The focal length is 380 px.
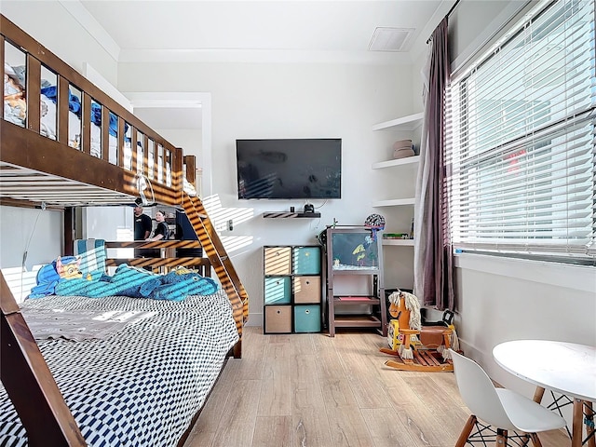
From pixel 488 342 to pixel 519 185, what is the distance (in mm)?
1014

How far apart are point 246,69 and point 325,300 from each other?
8.07ft

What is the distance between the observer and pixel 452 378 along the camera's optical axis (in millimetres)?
2463

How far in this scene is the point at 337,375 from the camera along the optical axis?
8.23 ft

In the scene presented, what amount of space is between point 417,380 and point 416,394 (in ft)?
0.78

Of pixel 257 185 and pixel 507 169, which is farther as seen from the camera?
pixel 257 185

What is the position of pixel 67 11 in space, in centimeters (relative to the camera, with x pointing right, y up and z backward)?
(-178, 164, -297)

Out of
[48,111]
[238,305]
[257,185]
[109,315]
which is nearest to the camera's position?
[48,111]

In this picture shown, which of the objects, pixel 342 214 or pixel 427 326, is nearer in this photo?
pixel 427 326

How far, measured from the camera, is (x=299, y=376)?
8.16ft

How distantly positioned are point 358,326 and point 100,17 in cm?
349

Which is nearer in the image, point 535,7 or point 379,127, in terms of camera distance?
point 535,7

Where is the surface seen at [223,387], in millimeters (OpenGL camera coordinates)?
(-447, -980, -2293)

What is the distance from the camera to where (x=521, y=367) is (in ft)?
4.09

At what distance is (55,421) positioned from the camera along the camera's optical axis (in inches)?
29.3

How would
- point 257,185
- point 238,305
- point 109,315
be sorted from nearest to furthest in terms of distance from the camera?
point 109,315
point 238,305
point 257,185

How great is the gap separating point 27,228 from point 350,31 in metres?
3.04

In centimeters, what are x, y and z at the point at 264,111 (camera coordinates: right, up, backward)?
(-35, 114, -391)

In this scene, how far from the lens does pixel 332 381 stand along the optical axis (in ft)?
7.91

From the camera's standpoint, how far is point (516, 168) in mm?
2205

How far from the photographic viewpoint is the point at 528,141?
2.06 metres

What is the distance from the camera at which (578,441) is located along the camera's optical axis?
4.00 ft

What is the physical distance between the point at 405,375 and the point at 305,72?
297 cm
